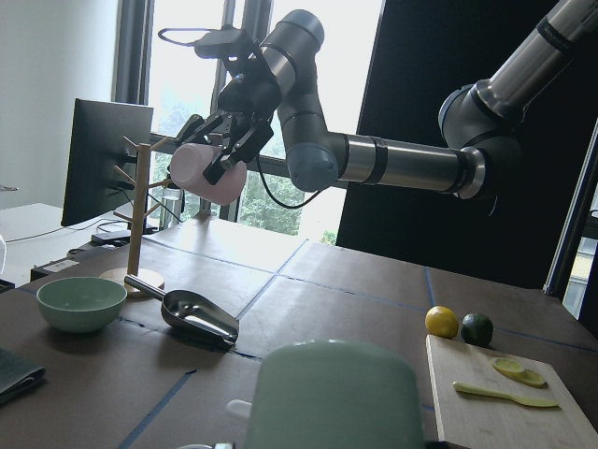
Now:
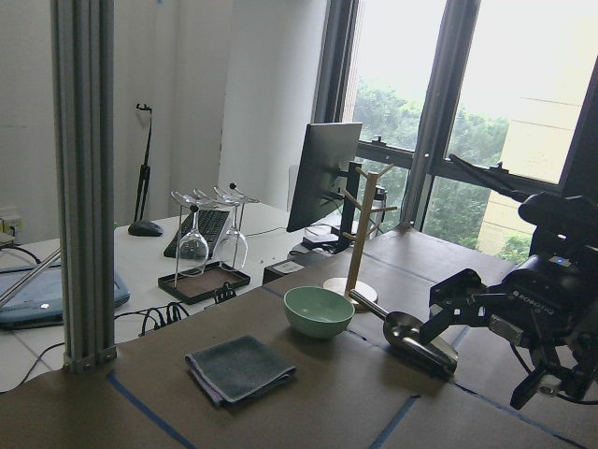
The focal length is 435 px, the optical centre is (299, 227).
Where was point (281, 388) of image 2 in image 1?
[24, 394]
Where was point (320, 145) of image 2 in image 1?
[96, 125]
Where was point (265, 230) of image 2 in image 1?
[44, 232]
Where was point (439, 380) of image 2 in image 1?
[219, 351]
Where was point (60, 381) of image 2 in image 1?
out of view
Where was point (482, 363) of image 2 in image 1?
[265, 328]
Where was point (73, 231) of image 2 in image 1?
out of view
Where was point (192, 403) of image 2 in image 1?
out of view
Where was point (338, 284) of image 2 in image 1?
[119, 275]
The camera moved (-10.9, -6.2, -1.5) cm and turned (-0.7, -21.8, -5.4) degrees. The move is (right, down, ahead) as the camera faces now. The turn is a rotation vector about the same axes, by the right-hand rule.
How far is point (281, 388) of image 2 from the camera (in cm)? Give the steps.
Match in image 1: (24, 394)
Lens distortion: small
With the camera's turn undone = (24, 394) rotated by (0.7, 21.8, 5.4) degrees = (207, 349)
Disparity in x = 207 − 281 = -74 px
Pixels from centre = 207 − 299 = -92 px
Depth = (focal length × move right − pixels from centre × move ahead) ÷ disparity = (435 × (-10.9) − (-92) × (-1.5)) ÷ (-74) = (-4741.5 − 138) ÷ (-74) = -4879.5 ÷ (-74) = 65.9 cm
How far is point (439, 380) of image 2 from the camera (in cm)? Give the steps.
Match in image 1: (219, 351)
Lens distortion: small
With the camera's turn undone = (219, 351) rotated by (0.7, 21.8, 5.4) degrees = (375, 345)
Disparity in x = 375 − 439 = -64 px
Pixels from centre = 375 − 299 = 76 px
Depth = (focal length × move right − pixels from centre × move ahead) ÷ disparity = (435 × (-10.9) − 76 × (-1.5)) ÷ (-64) = (-4741.5 − (-114)) ÷ (-64) = -4627.5 ÷ (-64) = 72.3 cm
